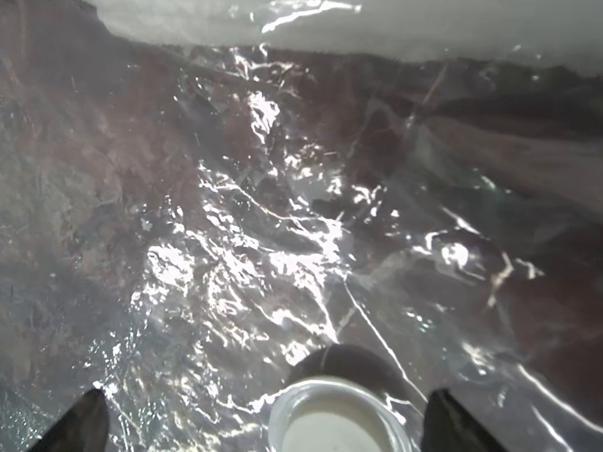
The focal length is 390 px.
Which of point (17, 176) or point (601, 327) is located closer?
point (601, 327)

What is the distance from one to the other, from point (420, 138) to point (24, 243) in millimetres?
201

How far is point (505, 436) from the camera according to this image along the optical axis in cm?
15.6

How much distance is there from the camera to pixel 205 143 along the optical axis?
156mm

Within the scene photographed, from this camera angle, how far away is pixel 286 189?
153 mm

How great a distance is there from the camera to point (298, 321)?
0.545ft

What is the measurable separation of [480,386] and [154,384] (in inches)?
5.66

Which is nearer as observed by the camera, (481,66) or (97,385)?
(481,66)

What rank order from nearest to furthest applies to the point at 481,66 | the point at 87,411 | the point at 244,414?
1. the point at 87,411
2. the point at 481,66
3. the point at 244,414

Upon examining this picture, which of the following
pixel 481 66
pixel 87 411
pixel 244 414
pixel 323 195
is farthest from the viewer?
pixel 244 414

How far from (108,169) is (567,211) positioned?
17.9cm

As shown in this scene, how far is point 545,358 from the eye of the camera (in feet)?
0.478

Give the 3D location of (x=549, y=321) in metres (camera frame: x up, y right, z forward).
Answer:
(-0.029, 0.082, 0.142)

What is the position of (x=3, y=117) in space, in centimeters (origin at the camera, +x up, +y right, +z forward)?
(5.1, -15.2, 18.0)

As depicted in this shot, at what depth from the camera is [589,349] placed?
14.1 cm

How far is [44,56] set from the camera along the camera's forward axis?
0.165 m

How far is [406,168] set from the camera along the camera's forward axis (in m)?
0.141

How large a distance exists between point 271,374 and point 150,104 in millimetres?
121

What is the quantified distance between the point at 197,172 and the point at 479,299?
4.57 inches

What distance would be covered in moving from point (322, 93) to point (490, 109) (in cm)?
5.6

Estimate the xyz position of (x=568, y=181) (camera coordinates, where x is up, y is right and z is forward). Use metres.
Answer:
(0.014, 0.083, 0.130)

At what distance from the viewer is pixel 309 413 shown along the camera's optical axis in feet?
0.567

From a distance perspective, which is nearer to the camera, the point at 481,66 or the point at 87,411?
the point at 87,411
